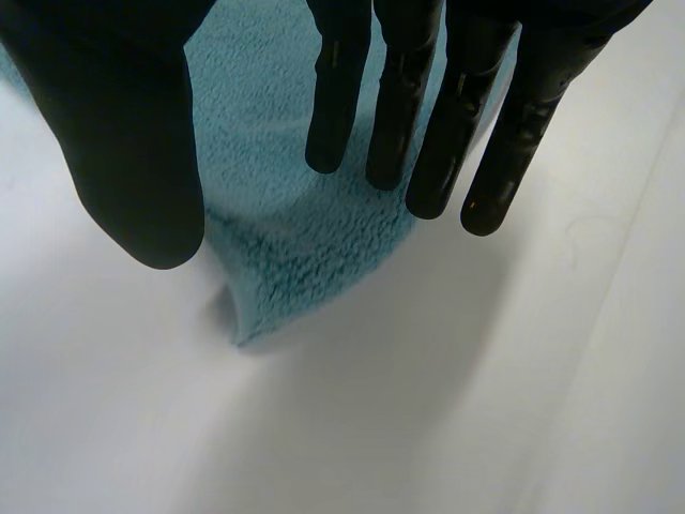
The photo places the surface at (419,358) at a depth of 16.8 centimetres.
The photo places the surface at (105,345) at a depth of 15.1 centimetres.
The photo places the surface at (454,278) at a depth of 18.7 centimetres.
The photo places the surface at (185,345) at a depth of 15.7 centimetres.
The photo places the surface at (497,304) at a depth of 18.4 centimetres.
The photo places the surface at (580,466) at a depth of 15.7 centimetres.
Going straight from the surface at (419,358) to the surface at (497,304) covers 4.5 centimetres.
